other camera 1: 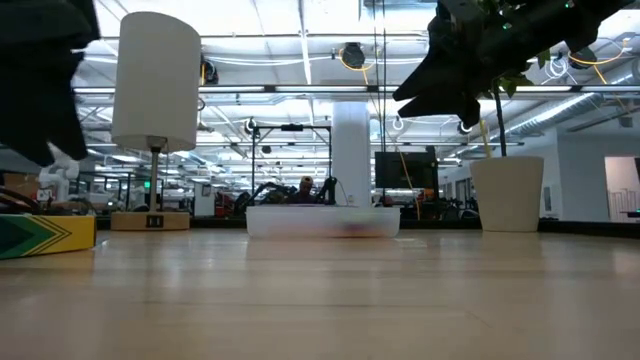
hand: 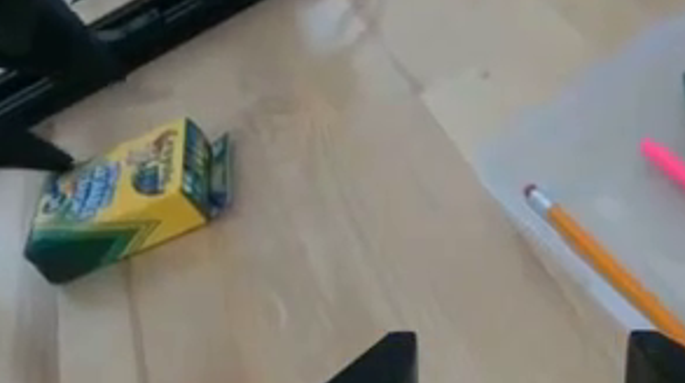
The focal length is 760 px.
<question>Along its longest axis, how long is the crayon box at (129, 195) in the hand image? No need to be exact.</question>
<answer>5 inches</answer>
